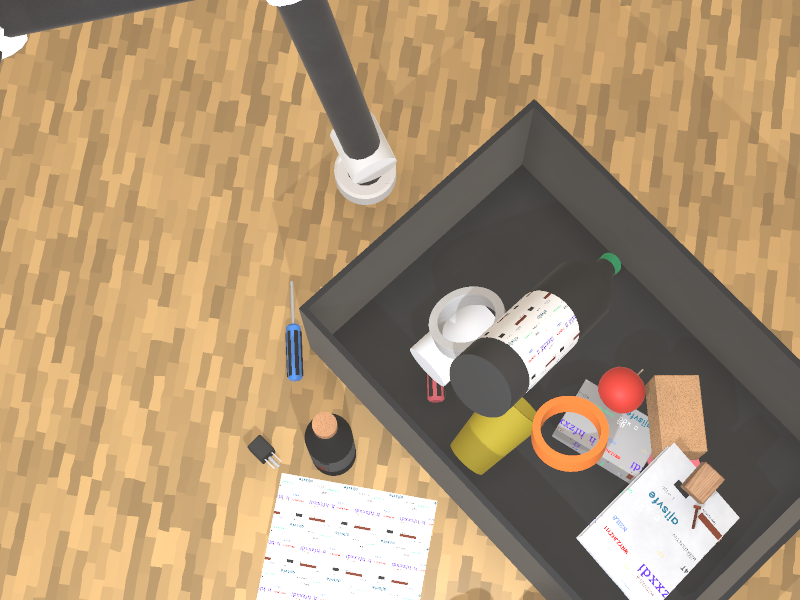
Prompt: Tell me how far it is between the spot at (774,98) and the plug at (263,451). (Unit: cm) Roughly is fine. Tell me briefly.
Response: Looks like 87 cm.

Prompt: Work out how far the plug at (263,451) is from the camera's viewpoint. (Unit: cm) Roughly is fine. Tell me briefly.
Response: Estimated at 202 cm.

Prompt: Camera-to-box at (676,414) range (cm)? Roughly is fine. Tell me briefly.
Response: Its depth is about 195 cm.

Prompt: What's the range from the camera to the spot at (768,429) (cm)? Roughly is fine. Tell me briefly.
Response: Its depth is about 206 cm.

